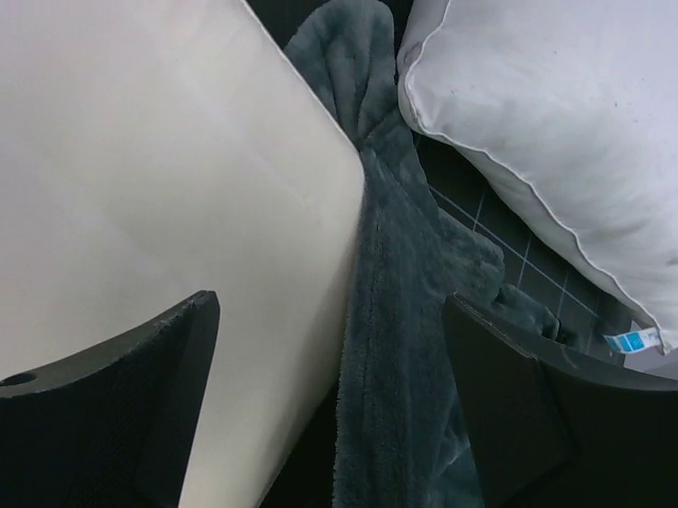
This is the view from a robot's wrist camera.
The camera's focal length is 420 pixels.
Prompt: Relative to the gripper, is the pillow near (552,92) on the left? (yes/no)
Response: No

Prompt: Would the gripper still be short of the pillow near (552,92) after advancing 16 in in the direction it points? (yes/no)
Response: No

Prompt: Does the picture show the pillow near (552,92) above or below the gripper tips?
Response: Above

